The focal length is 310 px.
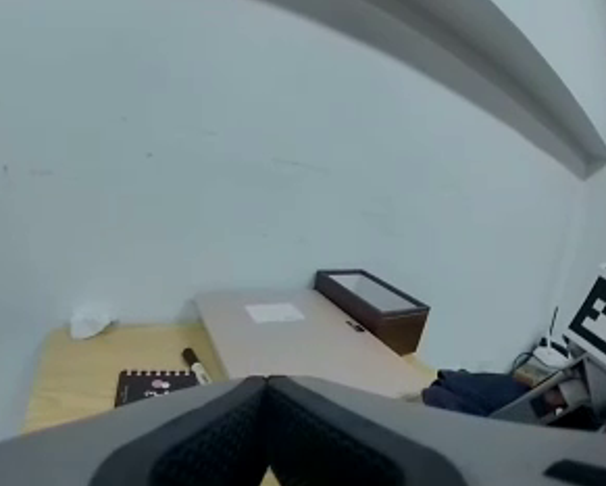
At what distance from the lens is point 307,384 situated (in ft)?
0.334

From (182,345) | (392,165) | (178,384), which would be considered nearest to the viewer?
(178,384)

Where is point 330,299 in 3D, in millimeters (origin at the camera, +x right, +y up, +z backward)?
(54, -111, -617)

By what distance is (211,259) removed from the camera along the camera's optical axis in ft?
1.765

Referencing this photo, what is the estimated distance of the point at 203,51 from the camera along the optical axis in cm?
43.6

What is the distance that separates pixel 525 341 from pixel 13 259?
2.066 meters

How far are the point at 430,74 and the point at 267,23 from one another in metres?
0.430

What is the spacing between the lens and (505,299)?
120.1 cm

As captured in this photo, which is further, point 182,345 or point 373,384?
point 182,345

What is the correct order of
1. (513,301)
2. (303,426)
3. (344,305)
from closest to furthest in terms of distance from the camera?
(303,426), (344,305), (513,301)

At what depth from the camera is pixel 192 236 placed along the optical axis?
1.676 feet

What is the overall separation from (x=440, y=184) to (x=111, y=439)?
86.7 cm

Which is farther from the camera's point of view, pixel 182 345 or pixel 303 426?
pixel 182 345

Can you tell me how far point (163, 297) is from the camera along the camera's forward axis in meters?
0.510

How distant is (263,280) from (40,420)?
0.426m

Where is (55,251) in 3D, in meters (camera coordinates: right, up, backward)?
(-0.381, -0.017, -0.400)

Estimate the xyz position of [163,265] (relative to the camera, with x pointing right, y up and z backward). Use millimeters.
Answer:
(-234, -40, -496)

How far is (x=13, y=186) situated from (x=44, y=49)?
21.1 centimetres

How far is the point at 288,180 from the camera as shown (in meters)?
0.574

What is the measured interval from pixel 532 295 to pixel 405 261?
104.3 centimetres

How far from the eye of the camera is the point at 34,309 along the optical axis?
1.312 ft

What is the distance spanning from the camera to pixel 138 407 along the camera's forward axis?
0.266 ft

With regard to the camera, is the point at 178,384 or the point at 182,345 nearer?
the point at 178,384
